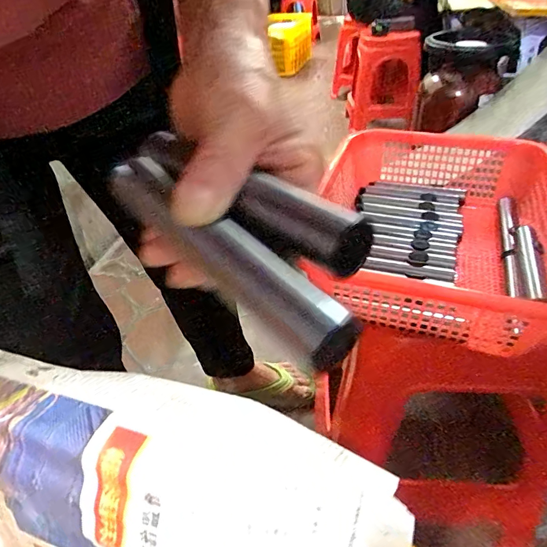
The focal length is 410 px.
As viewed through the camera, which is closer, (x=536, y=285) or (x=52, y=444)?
(x=52, y=444)

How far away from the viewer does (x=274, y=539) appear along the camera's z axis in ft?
0.622

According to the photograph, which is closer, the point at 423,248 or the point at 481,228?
the point at 423,248

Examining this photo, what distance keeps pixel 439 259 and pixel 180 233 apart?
40.5 centimetres

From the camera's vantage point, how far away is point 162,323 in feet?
4.134

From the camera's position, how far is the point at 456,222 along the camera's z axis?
56.9 cm

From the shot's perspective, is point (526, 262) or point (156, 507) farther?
point (526, 262)

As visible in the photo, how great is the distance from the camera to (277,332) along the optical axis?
15.1cm

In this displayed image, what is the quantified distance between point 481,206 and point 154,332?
38.49 inches

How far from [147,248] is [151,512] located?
0.135 m

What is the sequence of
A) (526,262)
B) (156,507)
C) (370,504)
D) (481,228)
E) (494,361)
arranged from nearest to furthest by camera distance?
(370,504)
(156,507)
(494,361)
(526,262)
(481,228)

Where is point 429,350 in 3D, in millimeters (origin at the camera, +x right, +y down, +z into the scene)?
(169, 84, 450)

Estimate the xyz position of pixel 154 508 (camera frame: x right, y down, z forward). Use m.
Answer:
(-0.060, 0.119, 0.211)

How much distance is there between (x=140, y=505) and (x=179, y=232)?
0.143 metres

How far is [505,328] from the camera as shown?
0.382 m

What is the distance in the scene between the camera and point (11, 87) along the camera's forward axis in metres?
0.345

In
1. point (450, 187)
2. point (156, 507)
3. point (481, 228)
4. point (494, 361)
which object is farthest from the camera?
point (450, 187)

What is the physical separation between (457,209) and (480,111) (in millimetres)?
568

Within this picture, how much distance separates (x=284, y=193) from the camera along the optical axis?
180 millimetres

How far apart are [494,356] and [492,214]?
0.268m

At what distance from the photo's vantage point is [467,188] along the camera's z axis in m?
0.652

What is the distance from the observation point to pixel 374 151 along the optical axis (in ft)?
2.273

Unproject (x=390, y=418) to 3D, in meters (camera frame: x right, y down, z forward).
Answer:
(0.158, 0.197, 0.564)
